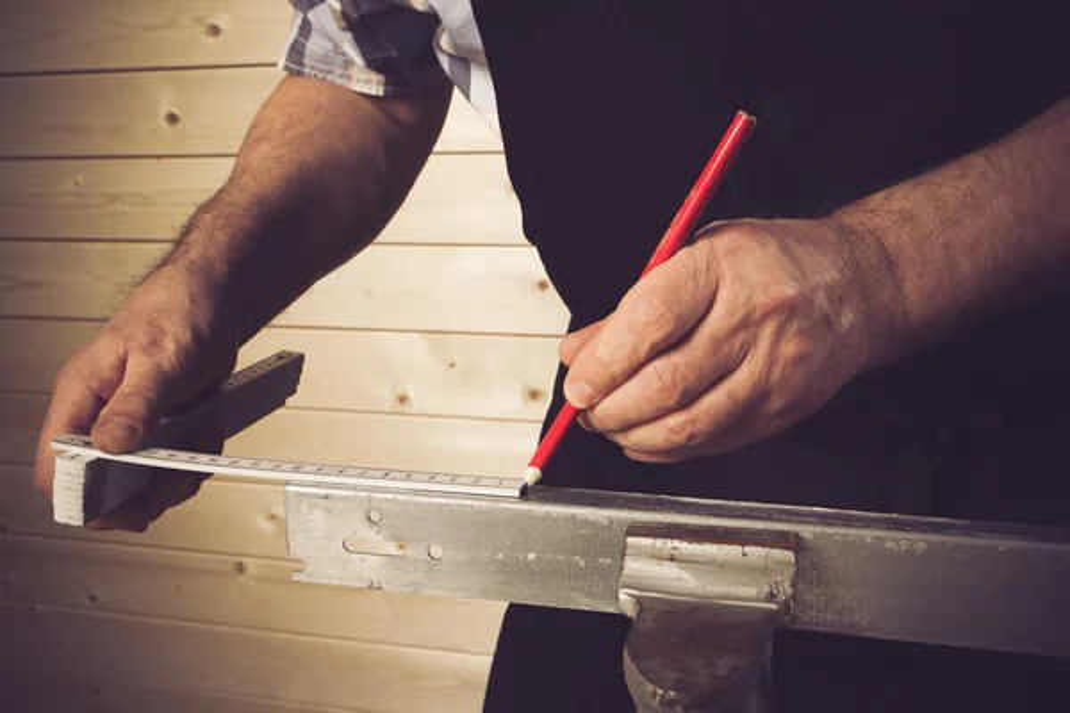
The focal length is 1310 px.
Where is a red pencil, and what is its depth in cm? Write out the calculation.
Position in the image: (657, 259)
Opposite edges: (528, 483), (746, 113)
Apparent size = √((746 - 528)² + (483 - 113)²) = 429 px
True size ≈ 16.5 cm
Depth = focal length × true size / apparent size = 1310 × 16.5 / 429 = 50.4 cm
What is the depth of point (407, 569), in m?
0.490
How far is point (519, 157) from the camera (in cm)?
68.1
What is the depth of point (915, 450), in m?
0.616
